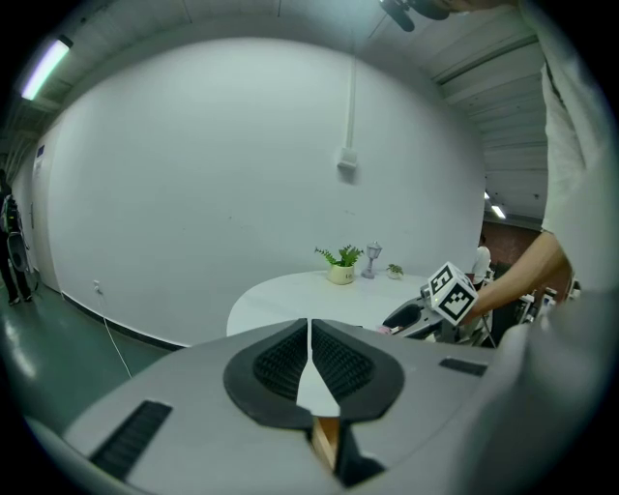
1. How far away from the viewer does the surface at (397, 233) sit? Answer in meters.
0.822 meters
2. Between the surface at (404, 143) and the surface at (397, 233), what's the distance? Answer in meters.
0.589 meters
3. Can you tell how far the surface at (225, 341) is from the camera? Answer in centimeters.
6.7 centimeters
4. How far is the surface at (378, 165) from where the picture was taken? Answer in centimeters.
71.3 centimeters
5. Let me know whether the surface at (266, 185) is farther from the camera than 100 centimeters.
no
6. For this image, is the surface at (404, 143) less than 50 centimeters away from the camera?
no
